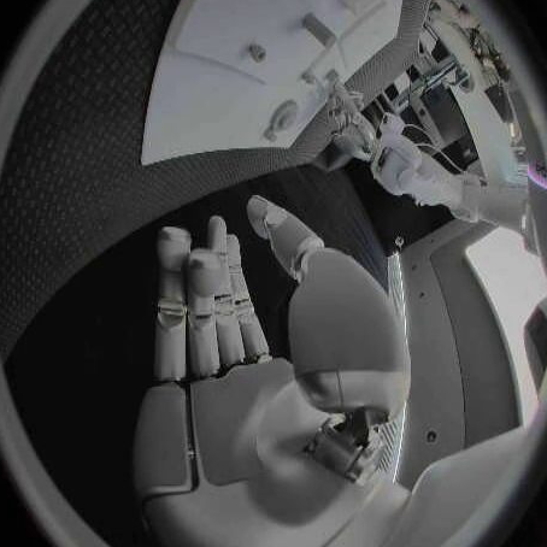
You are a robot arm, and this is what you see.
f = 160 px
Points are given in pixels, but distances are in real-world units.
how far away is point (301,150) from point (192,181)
From point (192,181) to point (301,150) it is 41.8 centimetres.
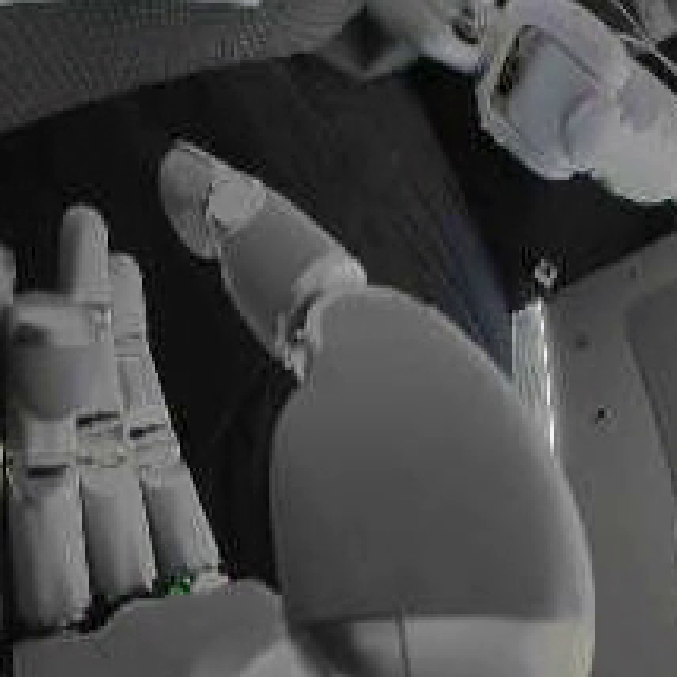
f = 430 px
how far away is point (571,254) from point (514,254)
From point (514,254) to point (571,254) it is 39.7 centimetres.
